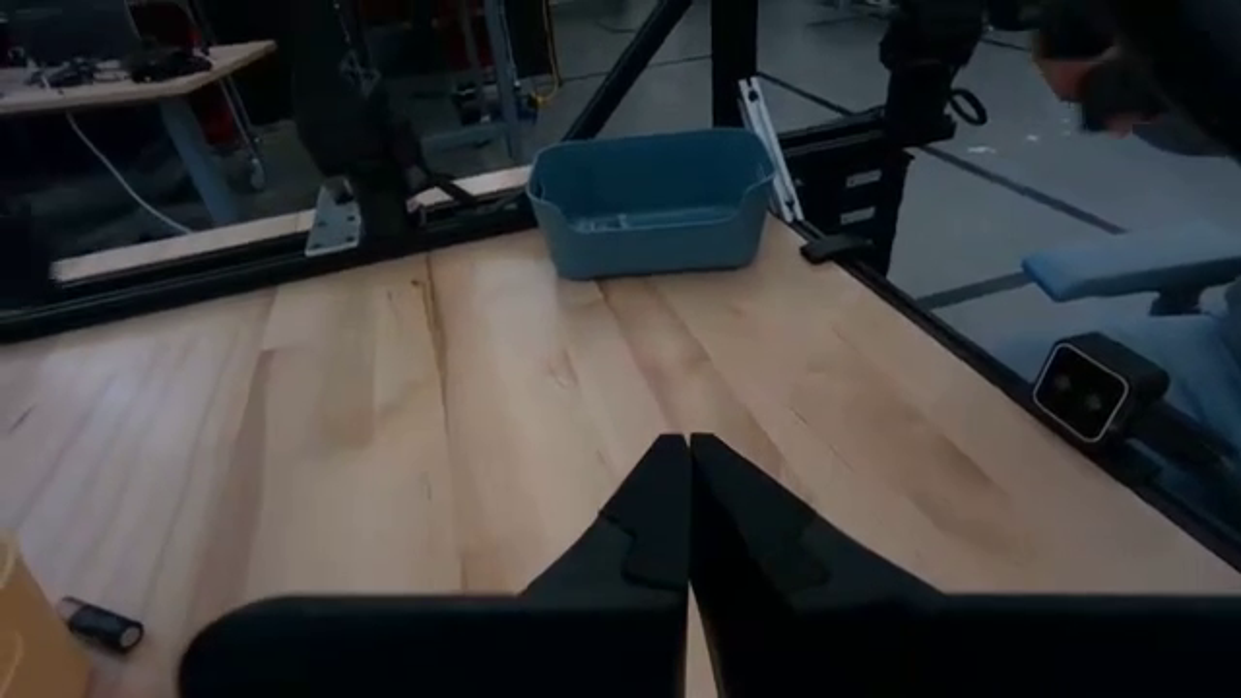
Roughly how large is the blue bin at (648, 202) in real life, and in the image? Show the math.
Actual size ≈ 18.9 cm
Edges: (533, 212), (769, 195)
Size in the image = √((769 − 533)² + (212 − 195)²) = 237 px
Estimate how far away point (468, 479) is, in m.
0.369
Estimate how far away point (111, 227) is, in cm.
251.2
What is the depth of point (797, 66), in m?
3.671
